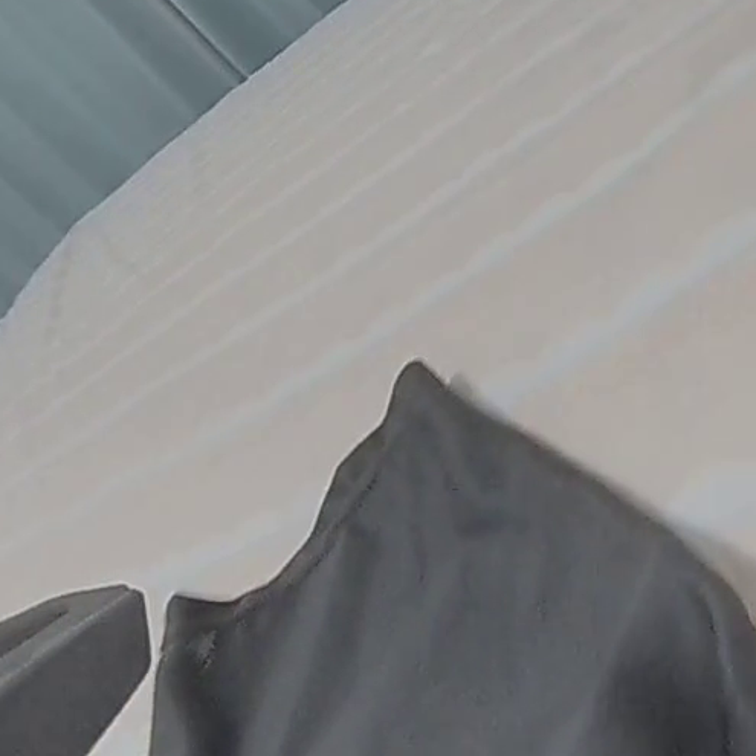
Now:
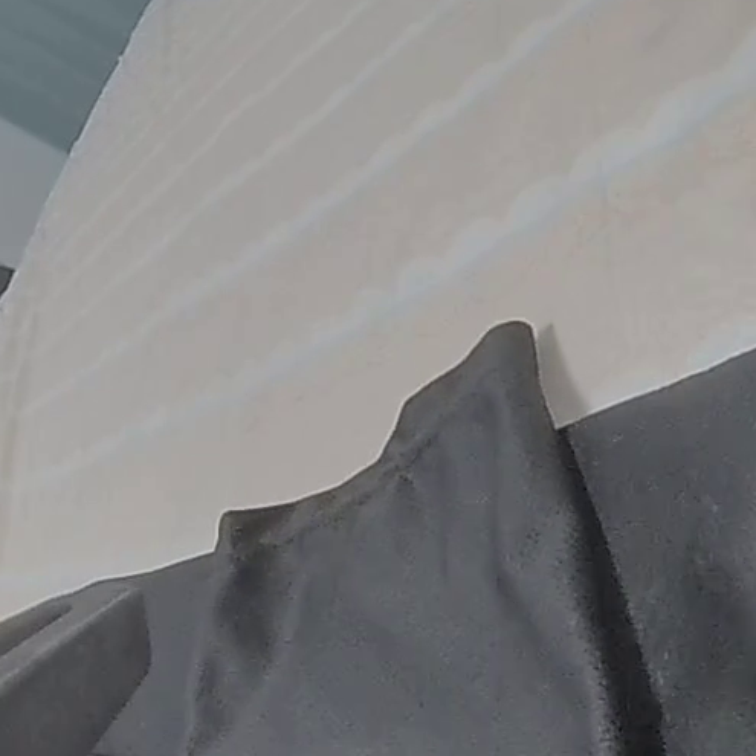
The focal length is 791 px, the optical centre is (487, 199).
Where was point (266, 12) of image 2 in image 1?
[172, 338]
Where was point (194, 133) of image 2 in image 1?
[64, 480]
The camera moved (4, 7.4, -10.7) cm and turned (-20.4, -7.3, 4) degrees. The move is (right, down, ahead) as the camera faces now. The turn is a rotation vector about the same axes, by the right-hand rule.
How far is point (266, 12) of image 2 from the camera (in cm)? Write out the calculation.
Match in image 1: (172, 338)
Lens distortion: too large to triangulate
Estimated depth ~ 64.0 cm
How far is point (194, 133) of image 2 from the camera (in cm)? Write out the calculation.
Match in image 1: (64, 480)
Lens distortion: too large to triangulate
Estimated depth ~ 62.4 cm
